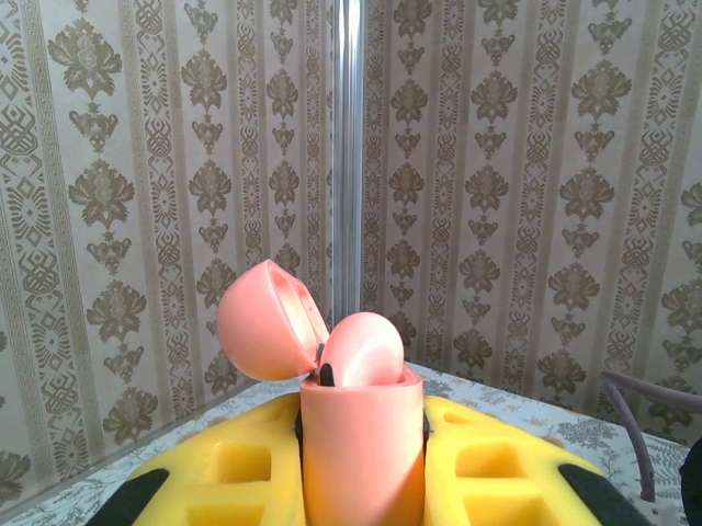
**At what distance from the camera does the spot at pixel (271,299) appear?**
3.2 in

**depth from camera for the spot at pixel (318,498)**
2.7 in

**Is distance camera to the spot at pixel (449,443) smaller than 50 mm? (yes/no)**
No

